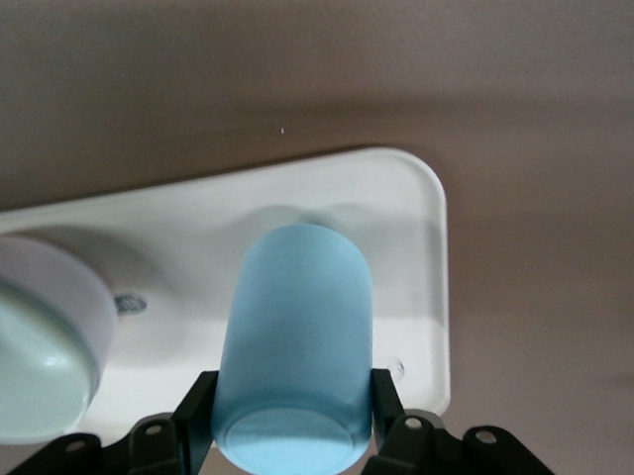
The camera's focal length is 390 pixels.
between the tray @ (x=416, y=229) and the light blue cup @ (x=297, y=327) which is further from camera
The tray.
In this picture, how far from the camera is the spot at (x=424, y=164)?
Approximately 19.1 centimeters.
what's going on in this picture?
a black gripper is around a light blue cup over a white tray on a brownish surface, with another pale cup-like object off to the left.
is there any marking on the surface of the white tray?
yes, there's a small dark oval mark on it, near the left side of the view.
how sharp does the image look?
a bit soft and blurry
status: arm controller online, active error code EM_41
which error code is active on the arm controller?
EM_41
